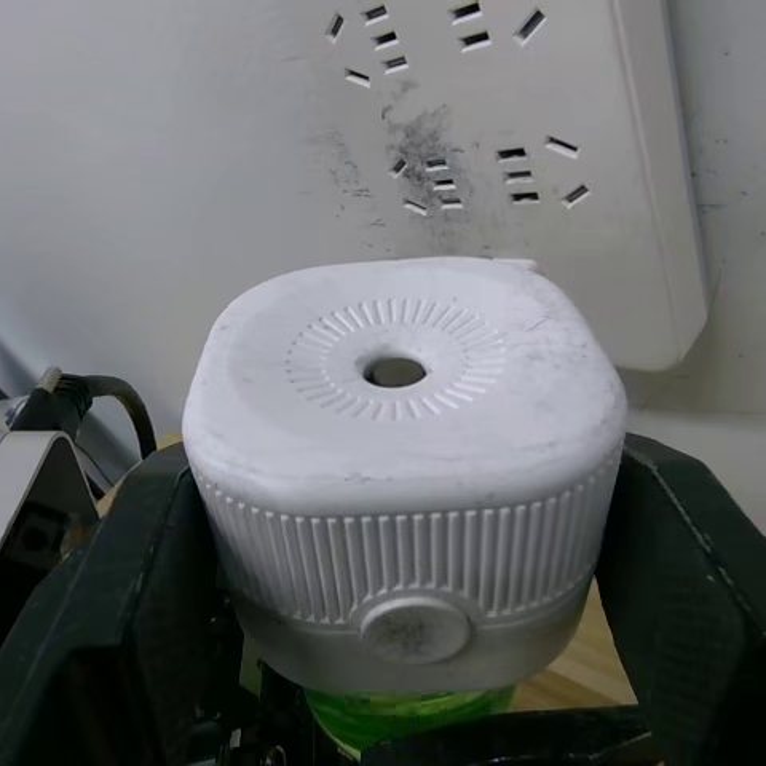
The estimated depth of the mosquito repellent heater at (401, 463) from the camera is 67 mm.
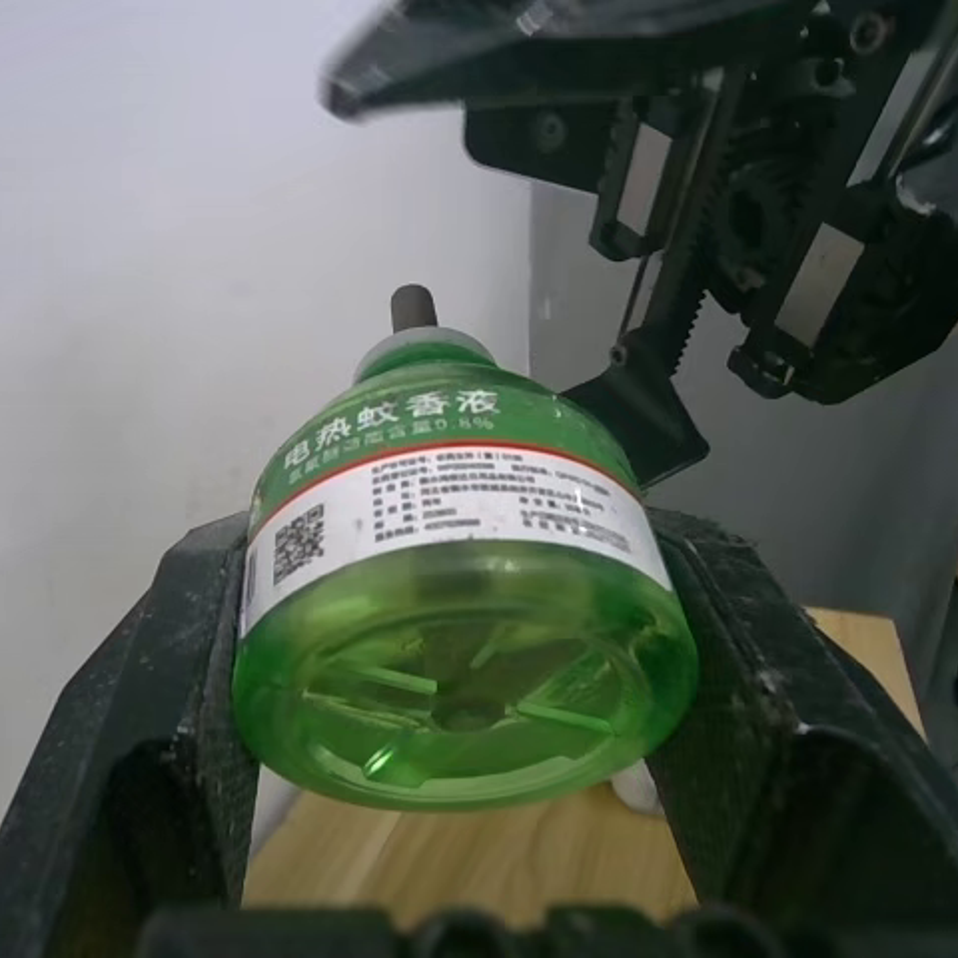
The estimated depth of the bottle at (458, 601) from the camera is 60 mm.
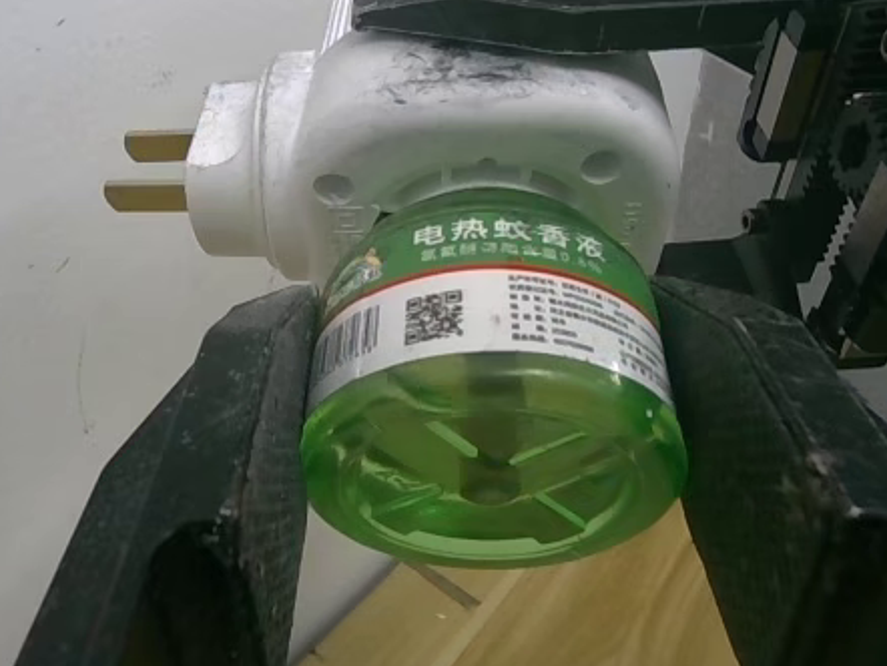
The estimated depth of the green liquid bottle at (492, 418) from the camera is 75 mm.
